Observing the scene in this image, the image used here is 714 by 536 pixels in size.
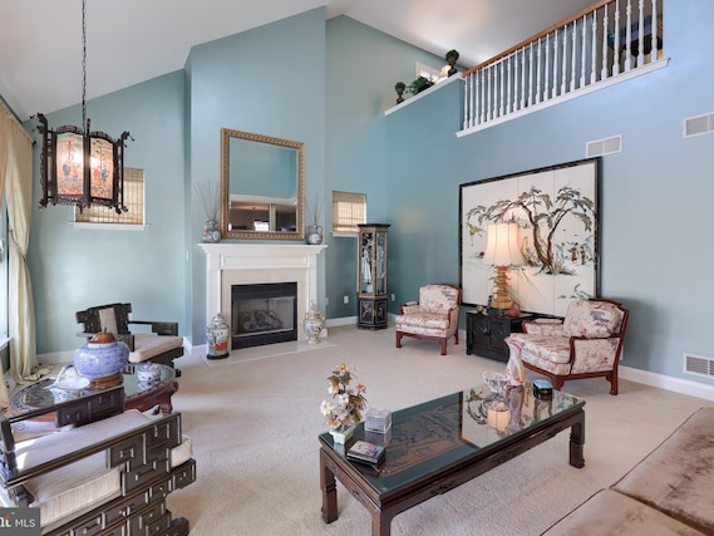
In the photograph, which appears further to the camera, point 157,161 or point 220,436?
point 157,161

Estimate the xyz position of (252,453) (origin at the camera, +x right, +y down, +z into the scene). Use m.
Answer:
(-0.71, 1.26, 2.36)

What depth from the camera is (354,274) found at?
667 cm

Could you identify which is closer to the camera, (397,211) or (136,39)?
(136,39)

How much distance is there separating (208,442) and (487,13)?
747 cm

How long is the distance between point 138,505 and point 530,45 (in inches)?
241

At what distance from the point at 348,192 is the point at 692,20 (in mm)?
4710

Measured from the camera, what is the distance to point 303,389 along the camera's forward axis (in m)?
3.46

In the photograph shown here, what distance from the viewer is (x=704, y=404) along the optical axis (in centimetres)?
309

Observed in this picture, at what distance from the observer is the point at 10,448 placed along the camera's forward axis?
1243 millimetres

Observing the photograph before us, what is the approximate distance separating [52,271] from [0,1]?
295cm

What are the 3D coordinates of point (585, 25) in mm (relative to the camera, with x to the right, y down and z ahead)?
(2713, -2879, 4170)

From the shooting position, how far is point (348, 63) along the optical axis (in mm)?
6415

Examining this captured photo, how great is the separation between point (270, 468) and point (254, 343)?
302cm

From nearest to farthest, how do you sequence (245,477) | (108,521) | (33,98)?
(108,521) < (245,477) < (33,98)

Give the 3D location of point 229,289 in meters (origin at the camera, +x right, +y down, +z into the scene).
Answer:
(-1.79, 0.30, 4.87)

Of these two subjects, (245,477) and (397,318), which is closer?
(245,477)

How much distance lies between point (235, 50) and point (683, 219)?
569 cm

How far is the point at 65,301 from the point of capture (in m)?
4.27

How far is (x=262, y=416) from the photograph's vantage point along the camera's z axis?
2.90 meters

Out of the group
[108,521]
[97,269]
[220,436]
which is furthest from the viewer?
[97,269]

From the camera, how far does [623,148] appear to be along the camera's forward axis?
377cm

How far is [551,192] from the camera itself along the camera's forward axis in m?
4.35
